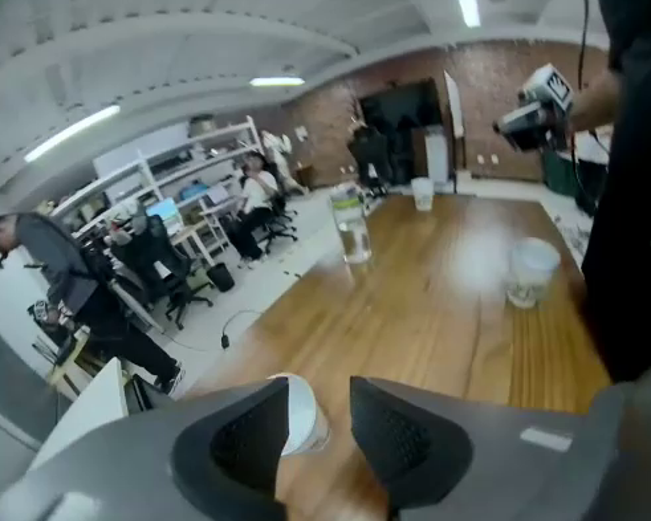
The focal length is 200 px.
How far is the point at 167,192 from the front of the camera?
335.6 centimetres

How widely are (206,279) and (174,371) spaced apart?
1.288m

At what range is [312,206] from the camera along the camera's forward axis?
383.1 centimetres

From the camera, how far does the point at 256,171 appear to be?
2.312 metres

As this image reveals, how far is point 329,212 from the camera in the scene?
3.183 metres

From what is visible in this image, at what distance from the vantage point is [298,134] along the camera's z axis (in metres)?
4.608

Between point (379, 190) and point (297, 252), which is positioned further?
point (379, 190)

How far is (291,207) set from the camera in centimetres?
417.3

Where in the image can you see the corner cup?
(300, 419)

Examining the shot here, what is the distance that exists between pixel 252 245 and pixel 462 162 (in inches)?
149.59

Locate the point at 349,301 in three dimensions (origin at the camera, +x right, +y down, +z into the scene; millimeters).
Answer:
(43, 73, 348)

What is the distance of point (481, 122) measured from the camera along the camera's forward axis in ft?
8.214

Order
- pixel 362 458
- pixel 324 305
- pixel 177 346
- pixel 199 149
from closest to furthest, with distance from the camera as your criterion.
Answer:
pixel 362 458 → pixel 324 305 → pixel 177 346 → pixel 199 149

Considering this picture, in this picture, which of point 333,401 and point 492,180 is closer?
point 333,401

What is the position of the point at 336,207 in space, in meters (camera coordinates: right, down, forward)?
(0.021, -0.108, 0.399)

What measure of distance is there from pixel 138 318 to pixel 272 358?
8.702 feet

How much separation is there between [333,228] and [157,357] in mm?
2266

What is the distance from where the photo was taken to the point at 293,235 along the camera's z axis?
254.6cm
